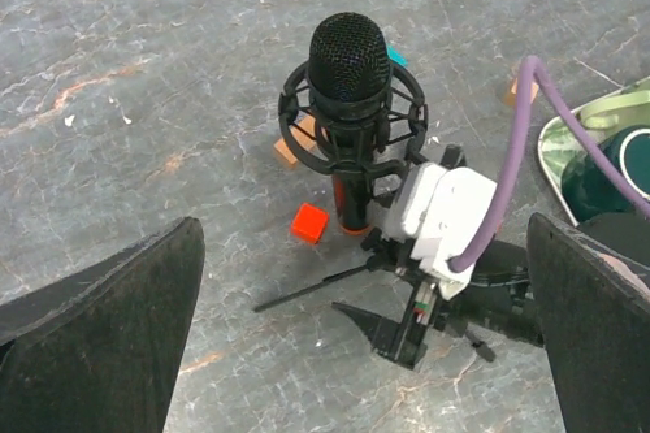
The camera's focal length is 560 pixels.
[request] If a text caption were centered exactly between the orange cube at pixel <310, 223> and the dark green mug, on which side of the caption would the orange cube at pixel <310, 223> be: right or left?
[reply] left
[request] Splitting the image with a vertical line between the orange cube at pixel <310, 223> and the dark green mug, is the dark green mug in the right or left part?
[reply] right
